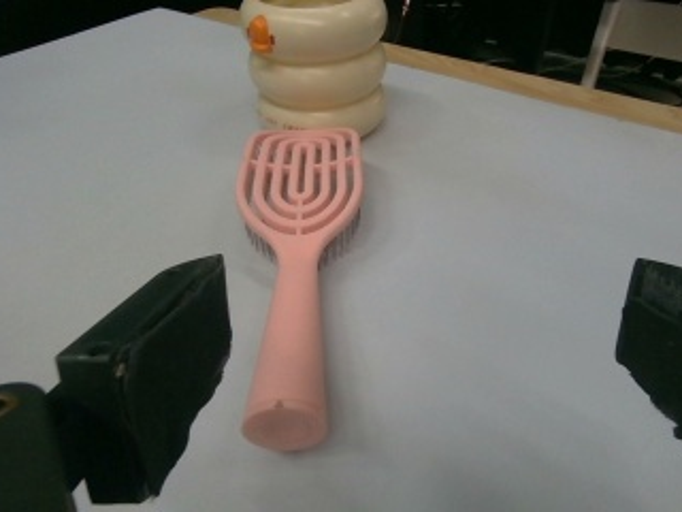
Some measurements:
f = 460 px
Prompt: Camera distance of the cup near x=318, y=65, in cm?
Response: About 31 cm.

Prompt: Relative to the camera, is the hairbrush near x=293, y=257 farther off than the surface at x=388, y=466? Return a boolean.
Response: True

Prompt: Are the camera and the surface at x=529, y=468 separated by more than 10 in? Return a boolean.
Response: False

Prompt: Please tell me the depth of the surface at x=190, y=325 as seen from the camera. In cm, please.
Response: About 8 cm.

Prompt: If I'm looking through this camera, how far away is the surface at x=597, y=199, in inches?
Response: About 12 in.

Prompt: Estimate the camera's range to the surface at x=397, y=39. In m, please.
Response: About 1.54 m.

